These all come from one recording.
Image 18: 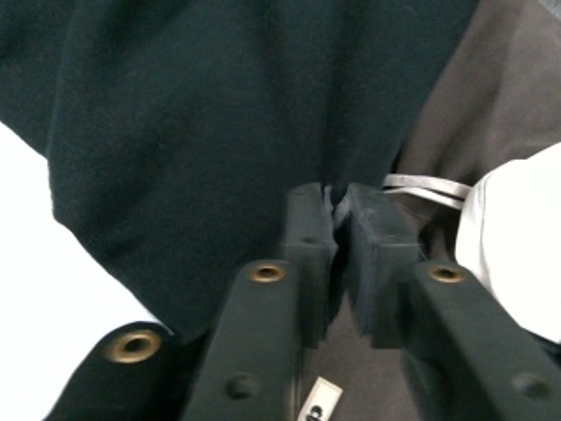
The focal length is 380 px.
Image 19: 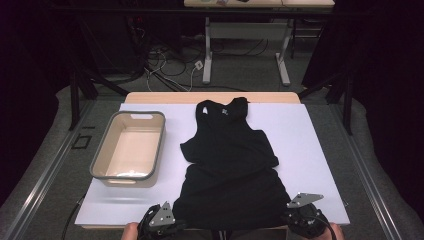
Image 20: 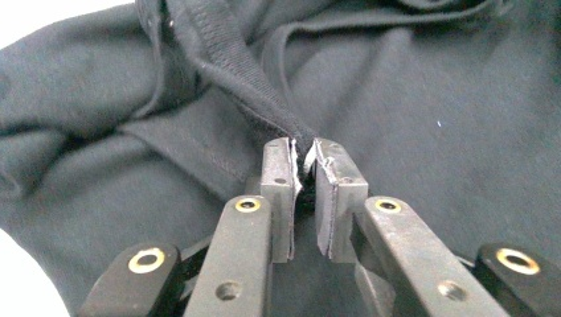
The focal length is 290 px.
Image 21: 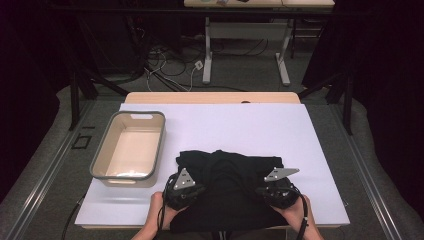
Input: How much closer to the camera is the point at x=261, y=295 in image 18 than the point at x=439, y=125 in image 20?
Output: 0.091 metres
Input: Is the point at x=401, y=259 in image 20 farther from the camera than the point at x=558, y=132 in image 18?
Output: no
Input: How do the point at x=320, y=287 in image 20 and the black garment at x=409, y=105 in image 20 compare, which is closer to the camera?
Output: the point at x=320, y=287 in image 20
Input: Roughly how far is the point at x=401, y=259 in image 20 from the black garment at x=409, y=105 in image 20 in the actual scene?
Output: 0.130 metres
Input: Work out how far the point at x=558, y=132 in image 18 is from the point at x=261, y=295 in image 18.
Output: 0.274 metres
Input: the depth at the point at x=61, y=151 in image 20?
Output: 0.123 metres
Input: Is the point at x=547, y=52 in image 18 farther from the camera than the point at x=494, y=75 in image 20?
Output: yes
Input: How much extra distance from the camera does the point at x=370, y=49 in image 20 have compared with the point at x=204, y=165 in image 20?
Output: 0.062 metres
